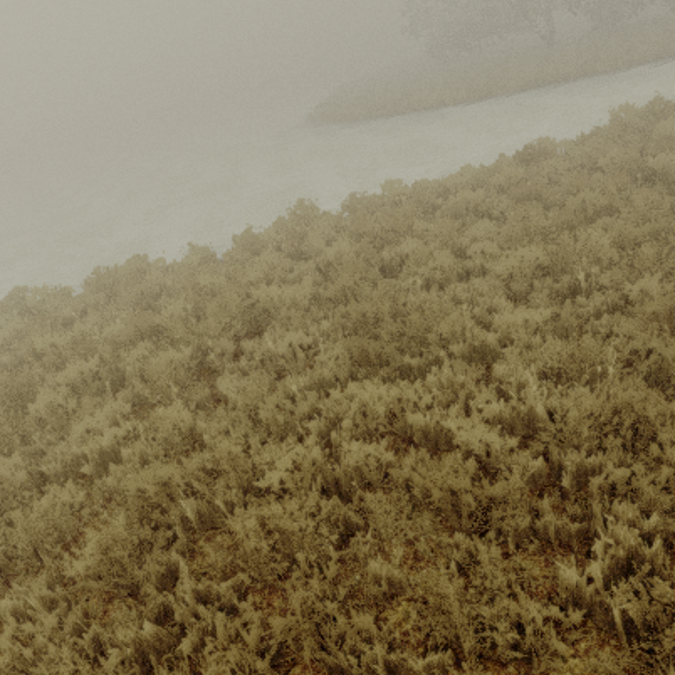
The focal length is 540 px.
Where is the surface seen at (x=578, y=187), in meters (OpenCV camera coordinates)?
(3.98, -2.53, 9.34)

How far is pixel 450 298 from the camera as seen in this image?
712 centimetres

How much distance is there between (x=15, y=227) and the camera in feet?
75.1

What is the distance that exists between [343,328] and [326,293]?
26.2 inches

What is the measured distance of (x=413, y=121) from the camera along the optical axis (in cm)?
2362

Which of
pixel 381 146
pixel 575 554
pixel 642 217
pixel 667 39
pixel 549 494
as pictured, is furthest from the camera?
pixel 667 39

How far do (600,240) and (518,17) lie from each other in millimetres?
30640

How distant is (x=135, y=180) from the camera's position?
28153 millimetres

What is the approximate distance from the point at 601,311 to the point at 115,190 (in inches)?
1013

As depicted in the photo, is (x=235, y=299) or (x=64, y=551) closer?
(x=64, y=551)

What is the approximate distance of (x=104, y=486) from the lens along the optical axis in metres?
5.20

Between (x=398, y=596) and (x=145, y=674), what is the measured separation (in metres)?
1.80

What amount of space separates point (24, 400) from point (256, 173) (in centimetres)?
1672

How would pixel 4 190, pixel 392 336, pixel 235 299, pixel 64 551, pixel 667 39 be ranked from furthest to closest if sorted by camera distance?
1. pixel 4 190
2. pixel 667 39
3. pixel 235 299
4. pixel 392 336
5. pixel 64 551

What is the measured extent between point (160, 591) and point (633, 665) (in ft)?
10.2

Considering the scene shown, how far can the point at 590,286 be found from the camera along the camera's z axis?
7.01 m

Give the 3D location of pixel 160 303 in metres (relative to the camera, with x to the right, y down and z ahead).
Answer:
(-3.15, -0.62, 9.22)

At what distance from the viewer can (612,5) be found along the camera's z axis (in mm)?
33655

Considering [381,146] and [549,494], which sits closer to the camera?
[549,494]

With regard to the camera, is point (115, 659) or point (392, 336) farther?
point (392, 336)

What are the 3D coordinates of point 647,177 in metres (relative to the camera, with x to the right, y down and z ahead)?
(5.40, -2.85, 9.94)

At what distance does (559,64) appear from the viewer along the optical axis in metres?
25.3

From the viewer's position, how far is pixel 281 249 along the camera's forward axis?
35.5 ft
